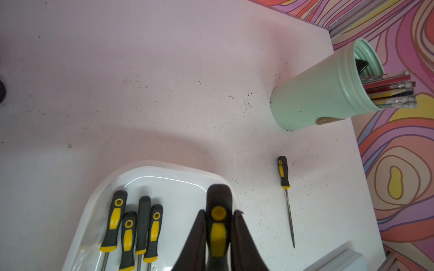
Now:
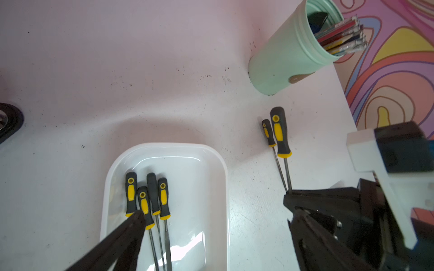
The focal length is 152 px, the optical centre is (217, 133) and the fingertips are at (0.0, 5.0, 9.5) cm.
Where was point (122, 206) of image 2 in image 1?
[99, 235]
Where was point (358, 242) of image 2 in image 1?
out of view
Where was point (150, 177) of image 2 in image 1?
[143, 201]
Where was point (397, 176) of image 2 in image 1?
out of view
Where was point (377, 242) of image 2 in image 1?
out of view
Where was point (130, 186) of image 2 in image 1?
[117, 210]
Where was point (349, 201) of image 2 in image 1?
out of view
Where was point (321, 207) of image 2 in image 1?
out of view
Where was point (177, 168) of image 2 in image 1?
[178, 195]
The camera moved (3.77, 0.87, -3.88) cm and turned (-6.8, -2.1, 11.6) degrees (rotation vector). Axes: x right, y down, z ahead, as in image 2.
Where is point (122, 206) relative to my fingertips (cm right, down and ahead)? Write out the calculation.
Match in image 1: (99, 235)
Lens distortion: small
With the camera's turn undone = (99, 235) rotated by (6.8, 2.1, -11.6) degrees = (135, 227)
Parallax in y = 227 - 206 = 21 px
Pixels from centre = 227 - 133 = 94 px
Depth = (focal length · move down - pixels from centre · move ahead) / parallax = (152 · 0.87 - 94 · (-3.88)) / 21 = (132.24 - (-364.72)) / 21 = 496.96 / 21 = 23.7 cm
Right of the camera ≈ -14.9 cm
Down from the camera ≈ 10.8 cm
From the fingertips = (right, down, depth) - fingertips = (-14.9, 10.8, 23.7) - (0.0, 5.0, 9.5) = (-14.9, 5.8, 14.2) cm
Between the fingers? no
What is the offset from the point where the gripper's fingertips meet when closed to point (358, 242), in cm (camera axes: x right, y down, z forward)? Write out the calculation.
Match in image 1: out of view, so can't triangulate
Depth ≈ 16.5 cm
Right of the camera ≈ 15.3 cm
Down from the camera ≈ 11.1 cm
From the fingertips = (right, down, depth) - fingertips = (15.3, 11.1, 16.5) - (0.0, 5.0, 9.5) = (15.3, 6.1, 7.0) cm
Between the fingers? no
